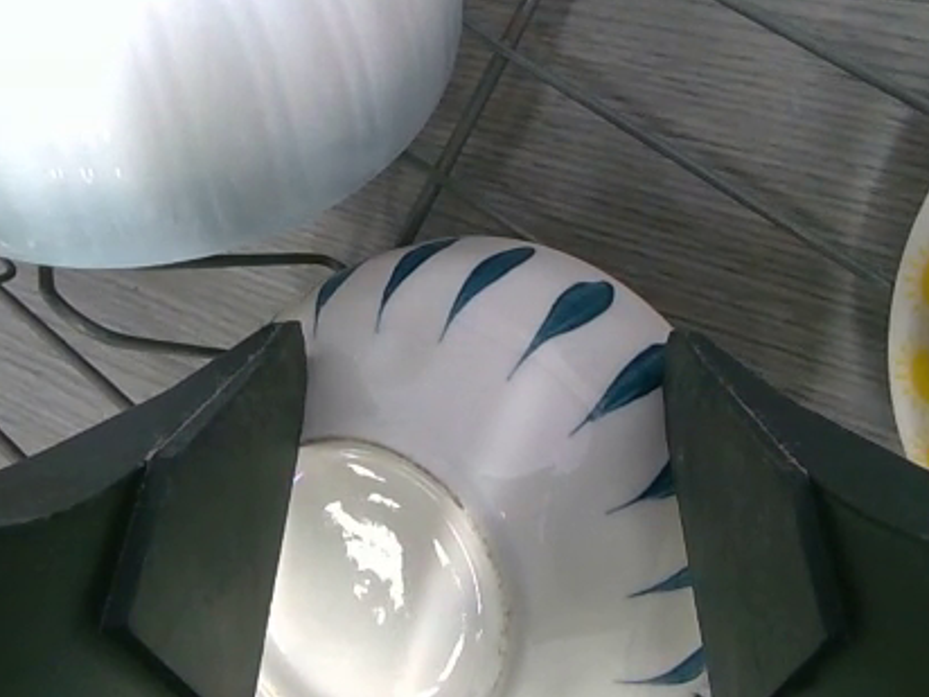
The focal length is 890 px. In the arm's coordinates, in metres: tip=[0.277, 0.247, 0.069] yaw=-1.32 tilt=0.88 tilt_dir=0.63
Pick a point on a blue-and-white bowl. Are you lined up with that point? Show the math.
Blue-and-white bowl: pixel (456, 546)
Going straight down, the gripper lands at: (485, 356)
Offset right in the image: about 0.008 m (as if seen from straight overhead; perspective puts the point's pixel left of the landing spot)
Offset up in the image: about -0.023 m
Image right, in the arm's axes = (cos(yaw), sin(yaw)) = (cos(-1.32), sin(-1.32)) = (0.248, -0.969)
Image up, in the arm's axes = (-sin(yaw), cos(yaw)) = (0.969, 0.248)
Move = offset right * image right + offset up * image up = 0.008 * (0.248, -0.969) + (-0.023) * (0.969, 0.248) = (-0.020, -0.013) m
New position = tip + move = (0.277, 0.247) + (-0.020, -0.013) = (0.257, 0.234) m
Distance to move = sqrt((-0.020)^2 + (-0.013)^2) = 0.024 m
Lined up (within 0.02 m)? 0.024 >= 0.02, so no
